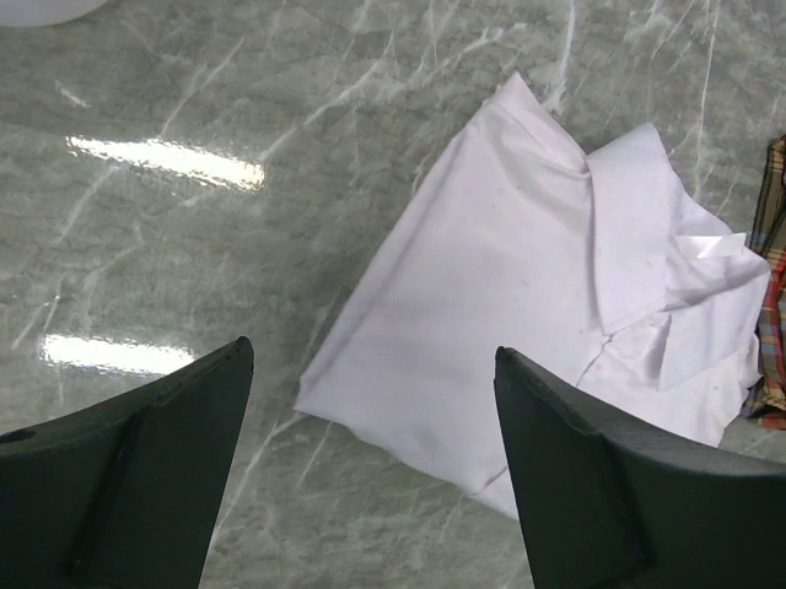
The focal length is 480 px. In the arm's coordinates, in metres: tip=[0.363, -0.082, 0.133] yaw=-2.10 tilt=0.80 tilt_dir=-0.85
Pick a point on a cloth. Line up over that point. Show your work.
Cloth: pixel (536, 246)
Where the gripper would land: (313, 302)
Gap right in the image ≈ 0.134 m
Gap up in the image ≈ 0.032 m
Image right, in the arm's axes = (cos(yaw), sin(yaw)) = (cos(-2.10), sin(-2.10)) = (-0.505, -0.863)
Image up, in the arm's axes = (-sin(yaw), cos(yaw)) = (0.863, -0.505)
Move = gap right × image right + gap up × image up = 0.134 × (-0.505, -0.863) + 0.032 × (0.863, -0.505) = (-0.040, -0.132) m
Goal = tip + move = (0.363, -0.082) + (-0.040, -0.132) = (0.323, -0.214) m
Distance to move = √((-0.040)² + (-0.132)²) = 0.138 m
Lined up before moving (within 0.02 m)? 0.138 ≥ 0.02, so no
